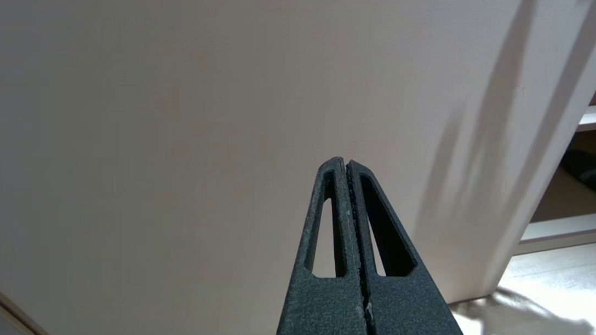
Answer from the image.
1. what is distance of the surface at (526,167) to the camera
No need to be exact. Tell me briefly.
Its depth is about 58cm.
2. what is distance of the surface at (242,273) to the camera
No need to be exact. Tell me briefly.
Its depth is about 64cm.
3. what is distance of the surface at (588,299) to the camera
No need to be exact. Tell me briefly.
Its depth is about 81cm.
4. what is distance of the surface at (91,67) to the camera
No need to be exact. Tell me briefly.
Its depth is about 39cm.
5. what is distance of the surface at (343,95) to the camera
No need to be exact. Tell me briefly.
Its depth is about 45cm.
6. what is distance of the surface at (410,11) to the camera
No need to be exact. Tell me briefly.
Its depth is about 40cm.
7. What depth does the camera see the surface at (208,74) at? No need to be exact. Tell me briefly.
That's 41cm.
